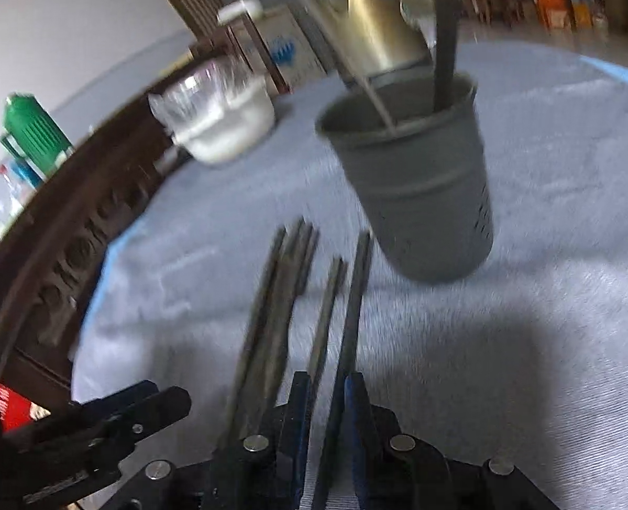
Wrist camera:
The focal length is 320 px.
Can you tell me whether the point at (363, 233) or the grey utensil holder seen at (416, 184) is closer to the camera? grey utensil holder seen at (416, 184)
Find how much deeper the point at (153, 287) is than the point at (273, 247) in this image. (Unit: cm) Leave out the unit. 8.7
What distance is the point at (385, 241) from the camera at? (Unit: cm) Leave out the unit. 16.7
what is distance of the point at (580, 314) to the camera
(Unit: cm) Leave out the unit. 11.9
Check: the point at (101, 133) nearer than 100 centimetres to camera? True or false? true
